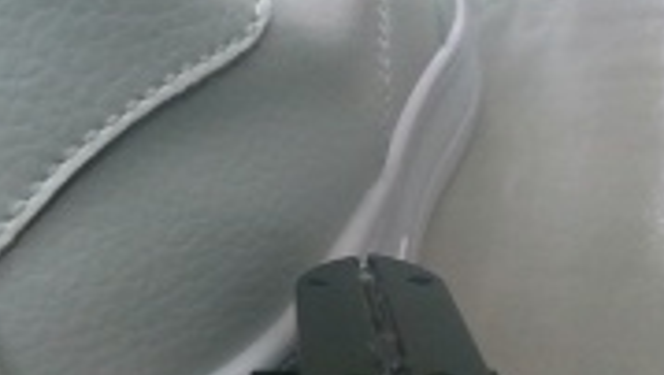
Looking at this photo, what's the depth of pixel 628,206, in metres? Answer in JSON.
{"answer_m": 0.19}
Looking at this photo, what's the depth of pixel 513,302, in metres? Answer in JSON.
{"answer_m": 0.17}
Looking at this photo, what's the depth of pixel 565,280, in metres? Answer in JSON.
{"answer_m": 0.17}
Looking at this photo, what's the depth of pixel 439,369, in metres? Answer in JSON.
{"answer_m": 0.08}
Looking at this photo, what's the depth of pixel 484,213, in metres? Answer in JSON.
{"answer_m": 0.20}
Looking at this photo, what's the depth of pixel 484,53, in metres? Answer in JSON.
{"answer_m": 0.27}
